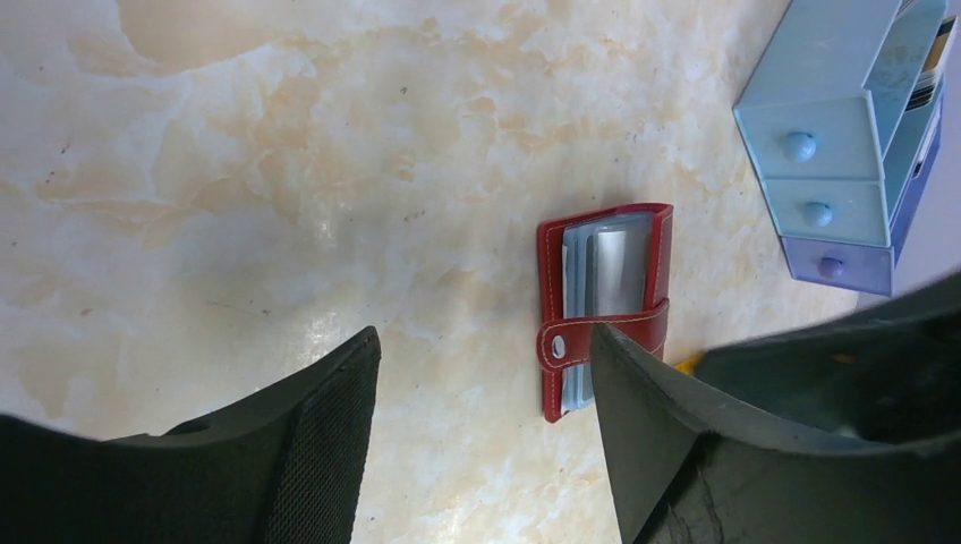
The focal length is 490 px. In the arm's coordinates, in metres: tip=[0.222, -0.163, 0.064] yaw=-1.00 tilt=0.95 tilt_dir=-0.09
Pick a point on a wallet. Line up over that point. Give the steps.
Wallet: at (566, 331)
Where the gripper would land: (400, 305)
Gap right in the image ≈ 0.059 m
Gap up in the image ≈ -0.014 m
Image right, in the arm's axes = (cos(yaw), sin(yaw)) = (cos(-1.00), sin(-1.00)) = (0.540, -0.841)
Image up, in the arm's axes = (-sin(yaw), cos(yaw)) = (0.841, 0.540)
Move = gap right × image right + gap up × image up = 0.059 × (0.540, -0.841) + (-0.014) × (0.841, 0.540) = (0.020, -0.057) m
New position = tip + move = (0.222, -0.163) + (0.020, -0.057) = (0.242, -0.220) m
Distance to move = √(0.020² + (-0.057)²) = 0.060 m
Lined up to begin with (within 0.02 m)? 0.060 ≥ 0.02, so no
